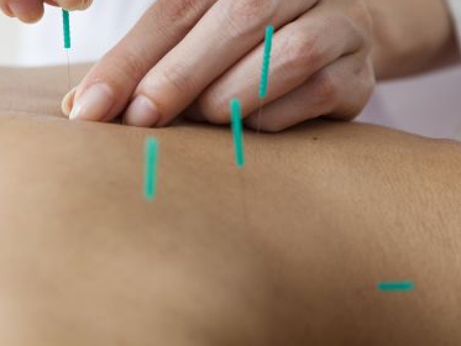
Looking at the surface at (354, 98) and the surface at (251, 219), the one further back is the surface at (354, 98).
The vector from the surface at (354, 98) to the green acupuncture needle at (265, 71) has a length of 4 centimeters.
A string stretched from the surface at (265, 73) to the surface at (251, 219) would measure 7 centimeters.
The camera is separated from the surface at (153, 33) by 42 centimeters.
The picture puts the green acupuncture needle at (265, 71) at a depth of 41 centimeters.
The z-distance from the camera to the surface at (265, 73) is 41 centimeters.
